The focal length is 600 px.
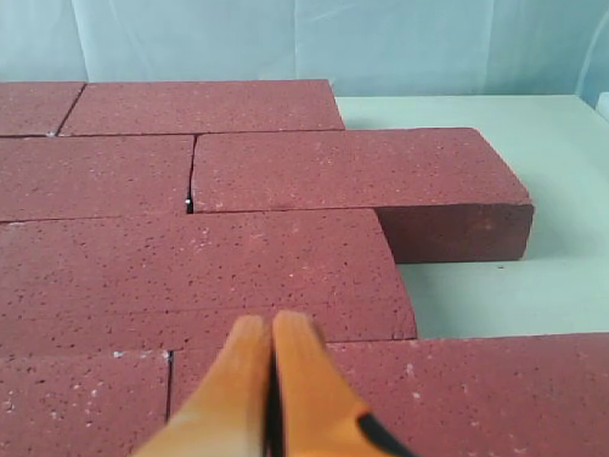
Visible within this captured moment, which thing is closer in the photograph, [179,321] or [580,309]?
[179,321]

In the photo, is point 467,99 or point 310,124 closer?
point 310,124

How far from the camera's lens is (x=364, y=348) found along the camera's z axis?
30.2 centimetres

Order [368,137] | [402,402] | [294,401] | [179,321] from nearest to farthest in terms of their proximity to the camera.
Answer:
[294,401] < [402,402] < [179,321] < [368,137]

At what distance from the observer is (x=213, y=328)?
1.011 feet

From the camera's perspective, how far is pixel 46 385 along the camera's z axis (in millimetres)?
273

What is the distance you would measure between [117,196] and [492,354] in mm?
258

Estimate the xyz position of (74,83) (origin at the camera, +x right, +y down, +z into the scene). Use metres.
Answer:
(-0.222, -0.140, 0.567)

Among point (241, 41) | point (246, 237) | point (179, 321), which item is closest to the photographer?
point (179, 321)

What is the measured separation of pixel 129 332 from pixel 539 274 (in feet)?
0.941

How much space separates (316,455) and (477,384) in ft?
0.766

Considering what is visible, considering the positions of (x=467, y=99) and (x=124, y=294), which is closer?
(x=124, y=294)

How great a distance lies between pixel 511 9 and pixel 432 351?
0.499 metres

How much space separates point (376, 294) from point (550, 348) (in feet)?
0.291

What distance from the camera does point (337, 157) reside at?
46.2 cm

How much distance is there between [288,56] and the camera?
680 millimetres

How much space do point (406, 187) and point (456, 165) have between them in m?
0.054

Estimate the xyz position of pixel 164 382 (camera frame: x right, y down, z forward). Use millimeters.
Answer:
(-64, 70, 277)

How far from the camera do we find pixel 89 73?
0.680m

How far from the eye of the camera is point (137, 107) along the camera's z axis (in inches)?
20.73

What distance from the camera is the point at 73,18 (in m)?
0.644

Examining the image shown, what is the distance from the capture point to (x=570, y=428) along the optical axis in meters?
0.271

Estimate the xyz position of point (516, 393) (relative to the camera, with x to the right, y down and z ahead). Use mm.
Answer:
(96, 75, 284)
